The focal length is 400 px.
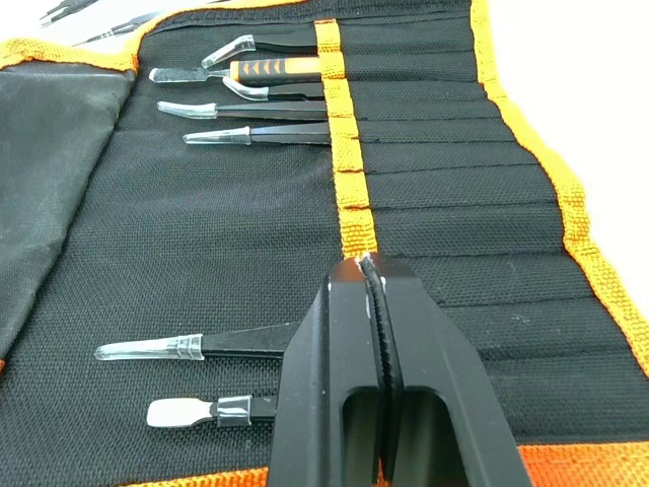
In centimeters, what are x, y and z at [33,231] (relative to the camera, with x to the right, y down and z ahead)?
(-8.7, -0.3, 11.9)

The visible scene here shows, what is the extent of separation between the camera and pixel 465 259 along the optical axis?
0.376 ft

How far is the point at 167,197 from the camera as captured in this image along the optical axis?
13.0 centimetres

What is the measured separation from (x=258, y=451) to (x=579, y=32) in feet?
0.789

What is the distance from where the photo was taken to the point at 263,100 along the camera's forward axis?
16.3 cm

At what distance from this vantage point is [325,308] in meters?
0.074

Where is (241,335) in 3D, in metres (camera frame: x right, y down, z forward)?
(-0.020, 0.023, 0.098)

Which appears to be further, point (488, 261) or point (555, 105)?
point (555, 105)

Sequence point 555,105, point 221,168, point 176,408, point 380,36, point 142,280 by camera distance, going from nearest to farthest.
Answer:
point 176,408 → point 142,280 → point 221,168 → point 555,105 → point 380,36

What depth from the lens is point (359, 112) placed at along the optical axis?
0.507ft

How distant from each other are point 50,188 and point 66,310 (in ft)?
0.158

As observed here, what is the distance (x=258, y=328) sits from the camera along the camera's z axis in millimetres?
102

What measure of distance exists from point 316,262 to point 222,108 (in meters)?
0.082

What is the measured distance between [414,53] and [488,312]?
0.417ft

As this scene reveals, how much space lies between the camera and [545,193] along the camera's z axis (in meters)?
0.125

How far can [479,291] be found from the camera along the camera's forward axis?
108mm

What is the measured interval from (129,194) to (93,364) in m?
0.058

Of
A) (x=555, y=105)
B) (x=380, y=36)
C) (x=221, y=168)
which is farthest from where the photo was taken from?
(x=380, y=36)

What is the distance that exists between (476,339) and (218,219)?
0.081 m

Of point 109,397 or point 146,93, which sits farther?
point 146,93

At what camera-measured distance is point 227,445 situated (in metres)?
0.086

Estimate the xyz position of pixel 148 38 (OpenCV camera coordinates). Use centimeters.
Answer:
(-8.4, -9.8, 18.8)
